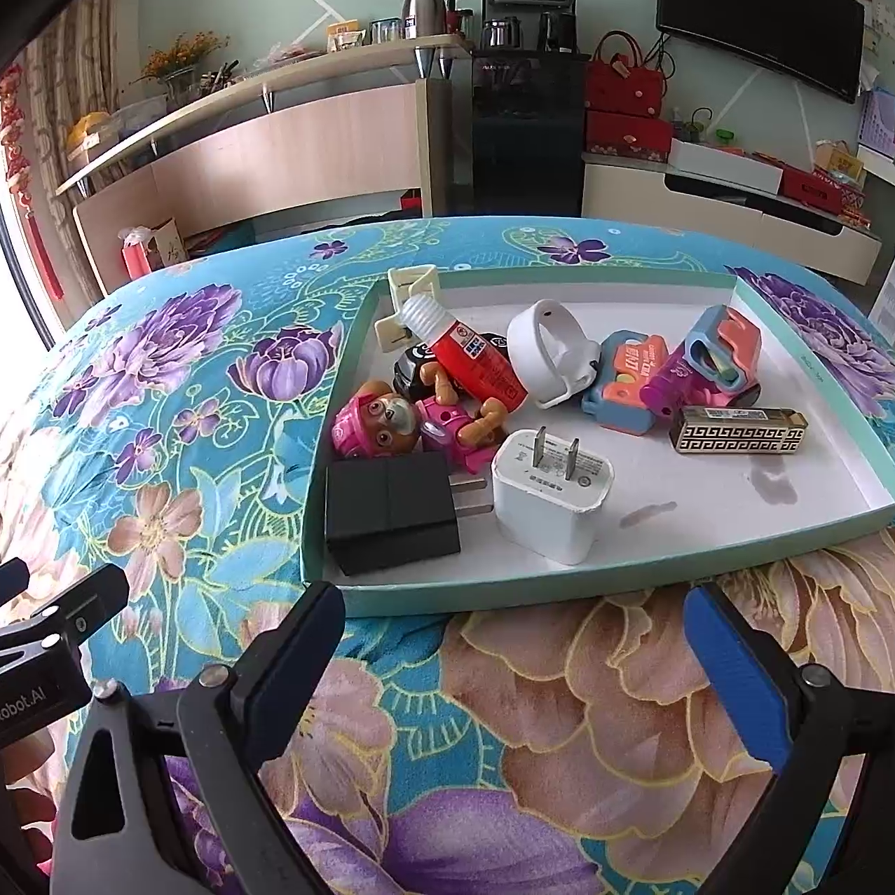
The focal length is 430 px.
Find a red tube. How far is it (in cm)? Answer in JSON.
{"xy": [475, 356], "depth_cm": 19.8}
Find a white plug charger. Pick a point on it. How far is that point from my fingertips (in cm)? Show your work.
Where the fingertips would meet: pixel (514, 584), depth ~ 12.9 cm
White plug charger: pixel (556, 496), depth ~ 14.3 cm
Forward = object depth - fingertip depth = 14.3 - 12.9 = 1.4 cm
Right of the fingertips ~ 1.4 cm
Down from the fingertips ~ -2.6 cm
Total distance = sqrt(forward**2 + right**2 + down**2) = sqrt(1.4**2 + 1.4**2 + (-2.6)**2) = 3.3 cm
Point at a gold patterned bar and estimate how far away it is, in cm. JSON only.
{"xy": [741, 429], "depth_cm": 19.4}
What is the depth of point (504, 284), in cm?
29.0
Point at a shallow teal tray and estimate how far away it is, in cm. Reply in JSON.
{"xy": [651, 567], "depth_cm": 14.3}
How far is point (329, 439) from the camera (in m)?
0.19
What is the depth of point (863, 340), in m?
0.30
